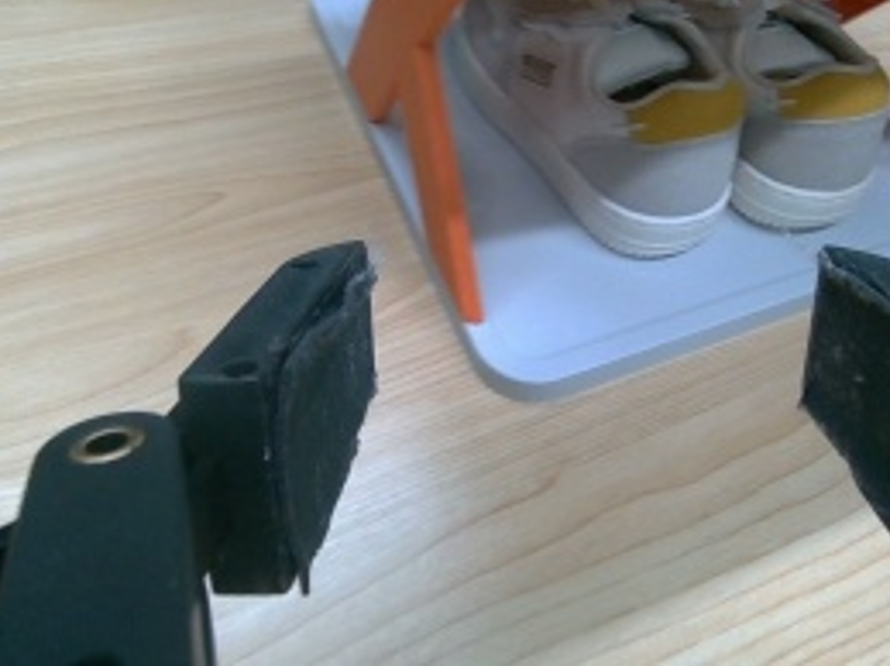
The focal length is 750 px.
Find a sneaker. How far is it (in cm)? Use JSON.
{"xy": [585, 63], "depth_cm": 26.9}
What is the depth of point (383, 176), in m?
0.309
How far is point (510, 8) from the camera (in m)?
0.307
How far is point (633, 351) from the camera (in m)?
0.255
